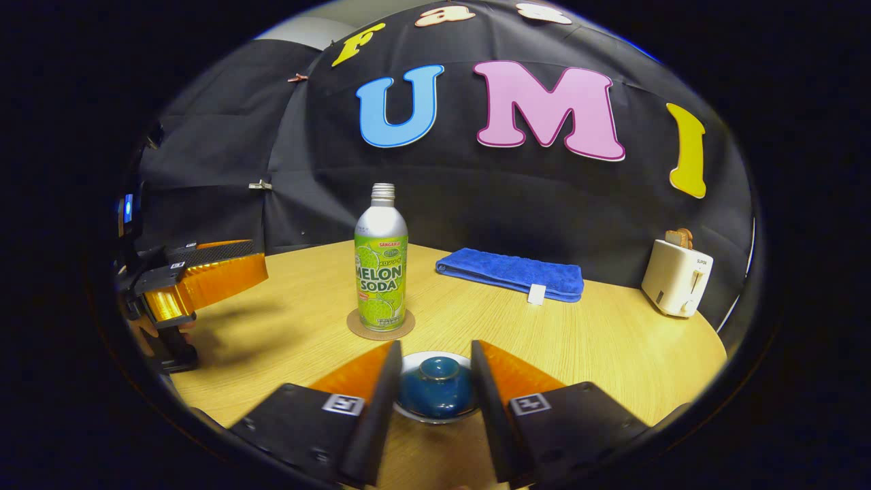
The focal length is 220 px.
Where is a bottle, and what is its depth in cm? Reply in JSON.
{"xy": [382, 230], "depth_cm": 22.5}
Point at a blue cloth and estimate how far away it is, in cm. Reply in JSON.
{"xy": [512, 273], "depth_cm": 48.2}
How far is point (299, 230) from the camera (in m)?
0.853
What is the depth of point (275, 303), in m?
0.298
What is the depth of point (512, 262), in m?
0.550
